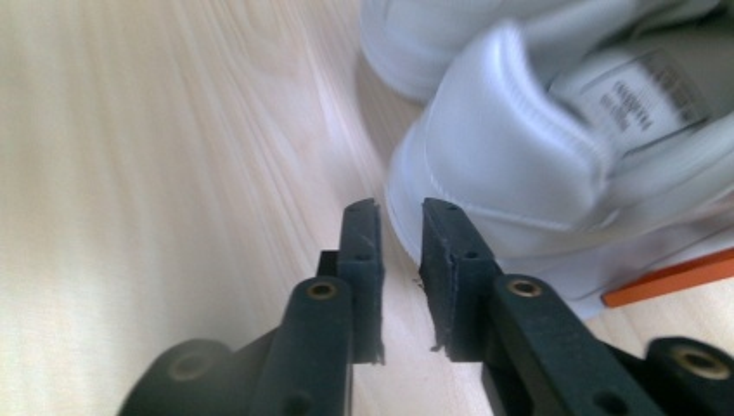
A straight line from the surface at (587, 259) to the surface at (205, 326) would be 19.6 cm long.
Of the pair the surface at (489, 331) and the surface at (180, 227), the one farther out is the surface at (180, 227).
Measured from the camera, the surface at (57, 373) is 16.8 cm away.
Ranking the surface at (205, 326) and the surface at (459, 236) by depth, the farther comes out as the surface at (205, 326).
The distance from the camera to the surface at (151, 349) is 17.4 cm.
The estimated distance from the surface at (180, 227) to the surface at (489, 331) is 17.0 cm.
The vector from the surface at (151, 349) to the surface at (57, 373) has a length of 4.0 cm.
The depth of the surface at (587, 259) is 19.6 cm.
